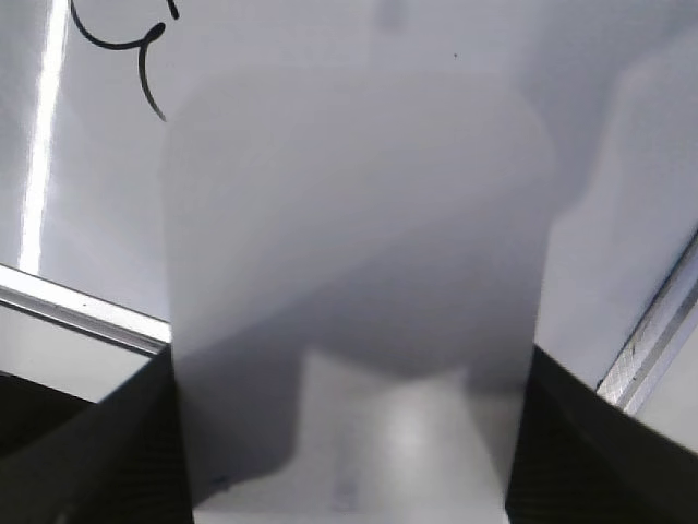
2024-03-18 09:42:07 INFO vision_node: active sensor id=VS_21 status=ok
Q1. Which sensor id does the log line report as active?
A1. The active sensor id is VS_21.

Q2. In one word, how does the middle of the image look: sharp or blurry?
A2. Blurry

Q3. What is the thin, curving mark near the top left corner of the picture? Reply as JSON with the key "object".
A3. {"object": "black squiggly line"}

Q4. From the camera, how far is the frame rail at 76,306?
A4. It's 24.1 centimetres away.

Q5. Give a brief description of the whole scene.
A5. A smooth, pale grey panel with metallic edging fills much of the view, with a black squiggle and a bright streak of light on its left side. A large, smeared grey patch with rounded upper corners covers the middle. Dark areas show towards the bottom of the picture.

